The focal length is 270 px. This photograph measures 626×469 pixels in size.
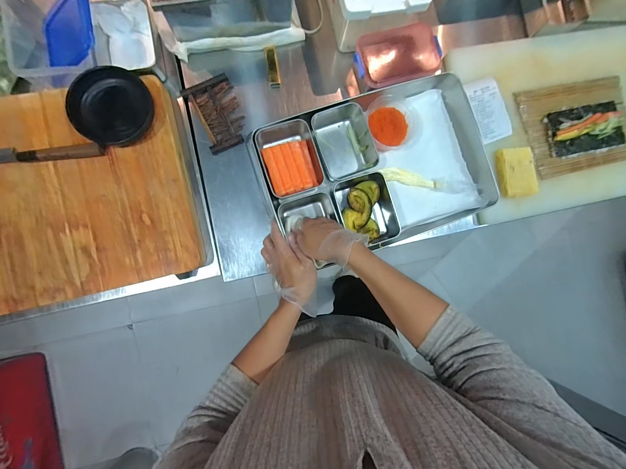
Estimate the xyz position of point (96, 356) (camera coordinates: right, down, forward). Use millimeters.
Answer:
(-1020, 576, 1261)

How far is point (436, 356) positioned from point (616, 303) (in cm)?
197.7

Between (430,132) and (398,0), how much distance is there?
0.244 metres

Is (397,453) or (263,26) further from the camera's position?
(263,26)

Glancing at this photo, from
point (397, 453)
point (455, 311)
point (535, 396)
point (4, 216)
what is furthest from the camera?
point (4, 216)

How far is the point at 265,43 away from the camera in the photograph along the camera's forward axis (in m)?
0.556

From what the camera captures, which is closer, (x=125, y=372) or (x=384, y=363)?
(x=384, y=363)

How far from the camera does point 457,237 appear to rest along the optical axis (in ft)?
4.853

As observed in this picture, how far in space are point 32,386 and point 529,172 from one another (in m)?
1.886

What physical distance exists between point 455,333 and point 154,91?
63.7 centimetres

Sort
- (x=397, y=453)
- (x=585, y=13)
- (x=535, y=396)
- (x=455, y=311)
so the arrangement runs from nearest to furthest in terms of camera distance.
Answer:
(x=397, y=453)
(x=535, y=396)
(x=455, y=311)
(x=585, y=13)

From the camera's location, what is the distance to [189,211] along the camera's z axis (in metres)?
0.508

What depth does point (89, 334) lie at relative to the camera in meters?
1.270

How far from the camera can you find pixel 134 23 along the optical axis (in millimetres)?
526

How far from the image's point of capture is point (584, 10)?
58.4cm

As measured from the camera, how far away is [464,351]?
0.330m

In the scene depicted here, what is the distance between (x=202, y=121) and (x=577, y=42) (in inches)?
34.07

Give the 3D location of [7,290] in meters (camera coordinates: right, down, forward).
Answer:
(-0.526, 0.096, 0.461)

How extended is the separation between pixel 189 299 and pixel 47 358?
647mm

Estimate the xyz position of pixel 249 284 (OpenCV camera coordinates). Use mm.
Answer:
(-322, 251, 1356)

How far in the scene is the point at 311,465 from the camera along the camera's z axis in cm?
21.7

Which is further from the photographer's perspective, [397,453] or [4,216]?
[4,216]

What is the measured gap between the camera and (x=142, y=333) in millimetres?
1304
